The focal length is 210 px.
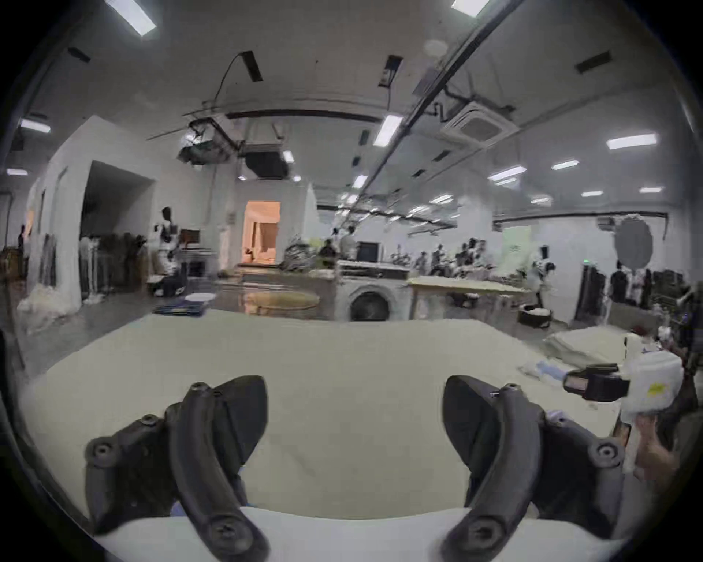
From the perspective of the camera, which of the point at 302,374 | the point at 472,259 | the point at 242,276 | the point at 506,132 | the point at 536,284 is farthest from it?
the point at 472,259

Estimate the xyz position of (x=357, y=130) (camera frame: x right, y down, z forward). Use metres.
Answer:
(0.193, -5.195, 5.958)

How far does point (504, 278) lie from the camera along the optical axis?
4.344 metres

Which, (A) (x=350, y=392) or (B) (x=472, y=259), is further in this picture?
(B) (x=472, y=259)

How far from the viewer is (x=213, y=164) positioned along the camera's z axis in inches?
187.35

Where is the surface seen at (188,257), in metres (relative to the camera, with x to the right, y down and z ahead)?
(-4.120, -0.611, 4.199)

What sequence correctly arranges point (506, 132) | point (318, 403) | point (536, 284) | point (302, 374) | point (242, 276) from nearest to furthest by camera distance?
point (318, 403)
point (302, 374)
point (242, 276)
point (506, 132)
point (536, 284)

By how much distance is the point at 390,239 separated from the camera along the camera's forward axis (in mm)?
8619

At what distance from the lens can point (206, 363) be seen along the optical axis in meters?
0.527

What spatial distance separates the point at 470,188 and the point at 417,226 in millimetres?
2996

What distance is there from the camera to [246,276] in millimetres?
1658

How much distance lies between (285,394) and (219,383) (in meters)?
0.193

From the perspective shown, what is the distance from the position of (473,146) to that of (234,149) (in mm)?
7681

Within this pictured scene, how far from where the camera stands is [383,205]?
8.668 m

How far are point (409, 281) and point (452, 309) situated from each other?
3078 mm

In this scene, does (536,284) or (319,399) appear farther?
(536,284)

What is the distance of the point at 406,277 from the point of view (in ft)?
5.649

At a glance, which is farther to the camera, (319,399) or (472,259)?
(472,259)

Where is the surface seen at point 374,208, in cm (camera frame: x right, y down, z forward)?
(98.5, -314.9, 862.6)

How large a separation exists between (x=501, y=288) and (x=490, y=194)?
19.604ft

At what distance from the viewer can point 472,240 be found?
4182 mm

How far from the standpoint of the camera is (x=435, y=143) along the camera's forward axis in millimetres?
6064

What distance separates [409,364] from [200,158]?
22.349 ft
